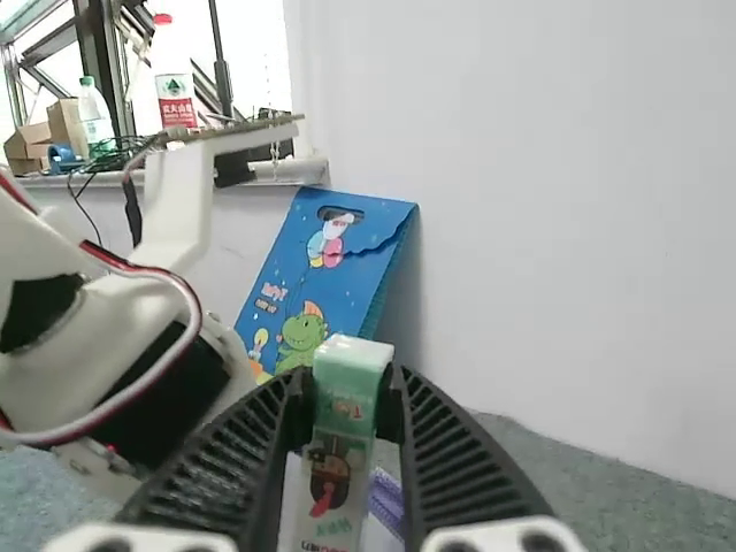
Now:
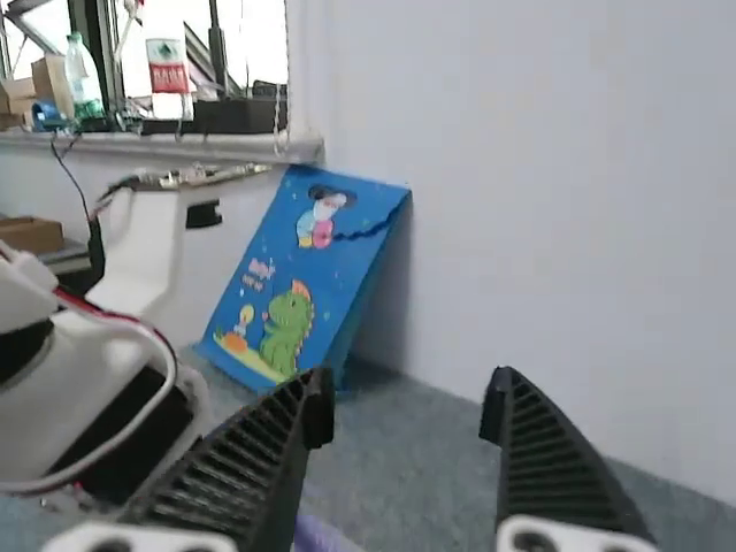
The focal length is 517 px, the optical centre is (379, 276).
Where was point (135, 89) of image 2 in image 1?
[145, 128]
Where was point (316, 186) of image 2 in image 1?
[325, 207]
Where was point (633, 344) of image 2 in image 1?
[651, 345]
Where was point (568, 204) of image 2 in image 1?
[574, 207]
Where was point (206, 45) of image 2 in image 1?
[212, 80]
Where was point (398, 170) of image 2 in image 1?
[403, 186]
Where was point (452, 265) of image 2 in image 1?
[462, 276]
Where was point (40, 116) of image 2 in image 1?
[57, 159]
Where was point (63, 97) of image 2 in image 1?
[78, 138]
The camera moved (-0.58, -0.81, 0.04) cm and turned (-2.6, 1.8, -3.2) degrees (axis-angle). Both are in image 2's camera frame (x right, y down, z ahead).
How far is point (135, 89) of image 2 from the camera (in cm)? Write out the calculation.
Match in image 1: (145, 128)
Lens distortion: small
With the camera's turn undone = (145, 128) rotated by (2.6, -1.8, 3.2) degrees = (131, 86)
Parallax in x = 131 − 135 = -4 px, too small to triangulate
Depth by eye ≈ 138.6 cm
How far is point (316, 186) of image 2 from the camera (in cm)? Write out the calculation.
Match in image 1: (325, 207)
Lens distortion: small
With the camera's turn undone = (325, 207) rotated by (2.6, -1.8, 3.2) degrees = (313, 179)
Parallax in y = 179 − 186 = -7 px, too small to triangulate
Depth by eye ≈ 61.8 cm
